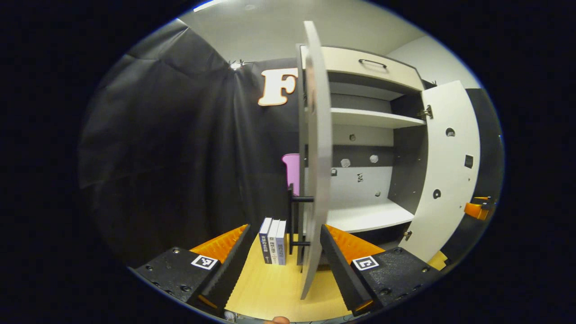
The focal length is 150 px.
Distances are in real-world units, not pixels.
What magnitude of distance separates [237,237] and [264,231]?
0.51m

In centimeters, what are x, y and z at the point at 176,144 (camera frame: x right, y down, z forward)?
(-38.7, -7.9, 38.3)

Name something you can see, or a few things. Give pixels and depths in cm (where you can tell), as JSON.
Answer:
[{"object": "wooden floor", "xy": [270, 292]}, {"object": "dark bar handle", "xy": [291, 219]}, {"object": "shoe cabinet", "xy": [373, 81], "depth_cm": 36.0}]

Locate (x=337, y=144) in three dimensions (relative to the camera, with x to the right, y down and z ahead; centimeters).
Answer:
(23.4, -10.6, 65.4)

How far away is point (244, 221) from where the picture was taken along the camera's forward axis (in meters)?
0.87

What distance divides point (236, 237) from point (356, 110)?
41.7cm

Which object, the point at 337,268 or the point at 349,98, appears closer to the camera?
the point at 337,268

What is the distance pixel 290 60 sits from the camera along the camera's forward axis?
70.5cm

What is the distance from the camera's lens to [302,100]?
35.3cm

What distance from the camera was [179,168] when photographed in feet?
1.34

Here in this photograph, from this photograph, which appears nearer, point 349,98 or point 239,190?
point 349,98

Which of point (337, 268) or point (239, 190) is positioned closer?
point (337, 268)

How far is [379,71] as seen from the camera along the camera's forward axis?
31.8 centimetres

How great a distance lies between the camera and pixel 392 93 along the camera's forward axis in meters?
0.44

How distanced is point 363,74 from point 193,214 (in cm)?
85.1

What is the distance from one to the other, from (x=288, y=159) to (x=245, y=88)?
576mm

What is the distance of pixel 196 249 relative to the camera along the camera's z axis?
77 millimetres

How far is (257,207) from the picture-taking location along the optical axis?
0.88m
